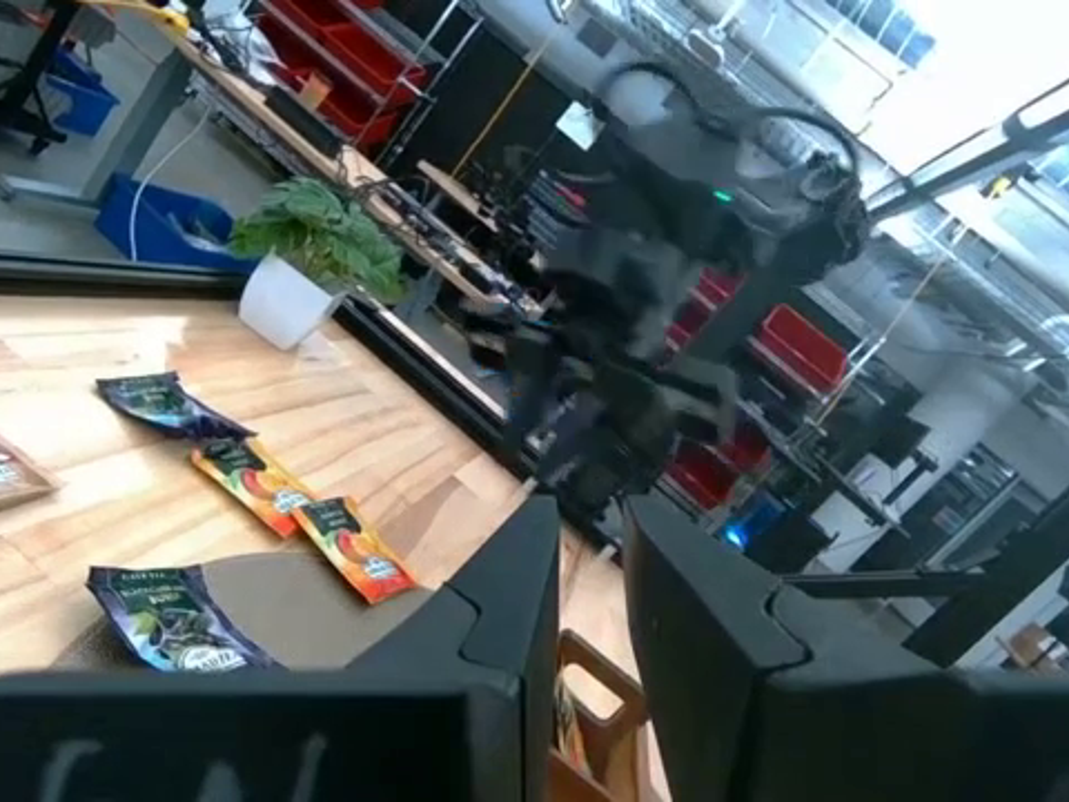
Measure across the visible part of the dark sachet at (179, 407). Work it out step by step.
Physical size ≈ 7.8 cm
Edges: (119, 377), (240, 438)
Size in the image = sqrt((240 - 119)^2 + (438 - 377)^2) = 136 px
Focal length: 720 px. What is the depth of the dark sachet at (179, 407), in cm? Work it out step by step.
Distance from the camera = focal length * physical size / size in the image = 720 * 7.8 / 136 = 41.3 cm
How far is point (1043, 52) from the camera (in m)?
2.96
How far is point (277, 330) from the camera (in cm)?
61.8
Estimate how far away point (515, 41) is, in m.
4.66
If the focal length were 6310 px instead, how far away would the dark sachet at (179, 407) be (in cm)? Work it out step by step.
Distance from the camera = focal length * physical size / size in the image = 6310 * 7.8 / 136 = 361.9 cm
